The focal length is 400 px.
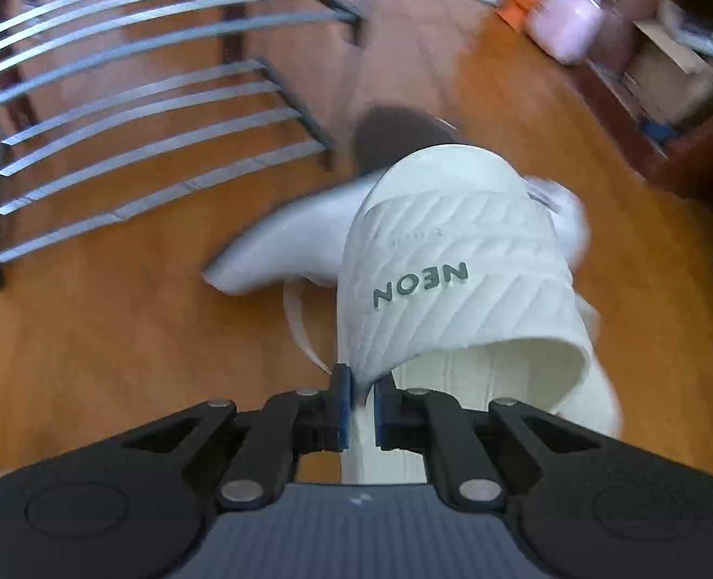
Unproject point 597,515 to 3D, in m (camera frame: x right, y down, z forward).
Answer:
(0.037, 0.035, 0.047)

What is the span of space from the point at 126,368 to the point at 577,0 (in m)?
1.20

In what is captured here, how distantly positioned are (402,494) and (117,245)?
42.9 centimetres

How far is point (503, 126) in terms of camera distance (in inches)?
26.18

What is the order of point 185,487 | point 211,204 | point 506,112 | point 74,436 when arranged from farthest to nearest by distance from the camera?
point 506,112 > point 211,204 > point 74,436 > point 185,487

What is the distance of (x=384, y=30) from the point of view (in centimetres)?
77.9

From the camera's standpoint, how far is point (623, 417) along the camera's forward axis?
0.40m

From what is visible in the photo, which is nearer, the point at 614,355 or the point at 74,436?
the point at 74,436

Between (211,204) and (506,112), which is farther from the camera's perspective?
(506,112)

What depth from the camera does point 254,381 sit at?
1.158ft

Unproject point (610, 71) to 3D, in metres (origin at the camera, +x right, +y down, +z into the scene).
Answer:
(0.609, -0.523, 0.729)

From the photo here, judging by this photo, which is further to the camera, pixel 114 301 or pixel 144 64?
pixel 144 64

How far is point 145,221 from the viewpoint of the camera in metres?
0.41

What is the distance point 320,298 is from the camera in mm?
405

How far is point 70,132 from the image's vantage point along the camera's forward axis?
445 millimetres

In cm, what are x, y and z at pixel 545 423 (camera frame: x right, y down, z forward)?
(4.2, 3.0, 8.0)

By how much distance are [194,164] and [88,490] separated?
1.554 ft

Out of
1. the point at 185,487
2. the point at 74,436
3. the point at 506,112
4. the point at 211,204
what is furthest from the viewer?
the point at 506,112

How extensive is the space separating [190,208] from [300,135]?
0.615 feet

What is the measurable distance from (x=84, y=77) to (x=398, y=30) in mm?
680

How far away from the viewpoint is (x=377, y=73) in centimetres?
66.5

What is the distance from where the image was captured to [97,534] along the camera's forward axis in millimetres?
45

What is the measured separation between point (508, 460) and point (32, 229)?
1.704 ft
